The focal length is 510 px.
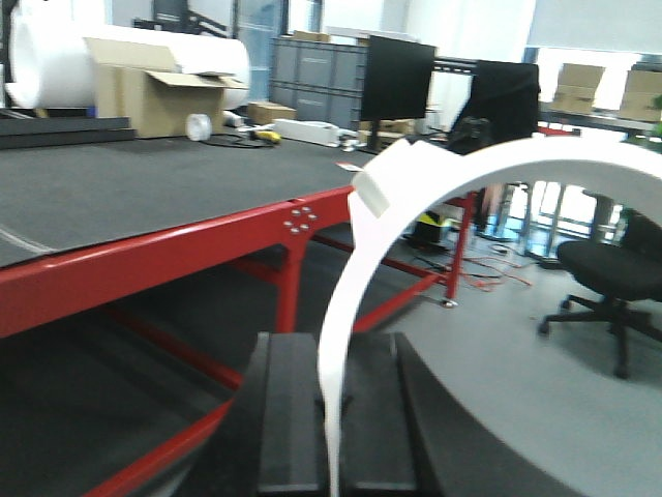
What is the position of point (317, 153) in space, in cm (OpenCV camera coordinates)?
(-4.5, -26.9, 180.8)

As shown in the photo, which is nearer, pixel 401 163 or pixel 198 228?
pixel 401 163

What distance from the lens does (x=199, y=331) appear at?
232.5 centimetres

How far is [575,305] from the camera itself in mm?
2931

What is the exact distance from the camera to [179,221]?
1.03 metres

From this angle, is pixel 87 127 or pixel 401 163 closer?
pixel 401 163

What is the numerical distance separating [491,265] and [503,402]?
4.951 feet

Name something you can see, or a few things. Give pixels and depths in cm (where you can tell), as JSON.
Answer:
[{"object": "cardboard box", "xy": [156, 98]}, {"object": "tag", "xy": [374, 188], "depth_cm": 29.6}]

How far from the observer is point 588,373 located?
2.23 meters

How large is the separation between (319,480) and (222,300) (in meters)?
2.63

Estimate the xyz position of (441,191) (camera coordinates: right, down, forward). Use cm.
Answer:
(2.4, -0.8, 11.2)

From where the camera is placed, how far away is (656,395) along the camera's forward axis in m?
2.11

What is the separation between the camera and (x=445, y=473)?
6.9cm

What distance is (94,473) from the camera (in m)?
1.51

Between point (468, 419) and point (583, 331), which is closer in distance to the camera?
point (468, 419)

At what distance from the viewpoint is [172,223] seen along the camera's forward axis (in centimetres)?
102.4

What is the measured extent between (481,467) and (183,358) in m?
2.07

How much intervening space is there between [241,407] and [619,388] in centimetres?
245.7
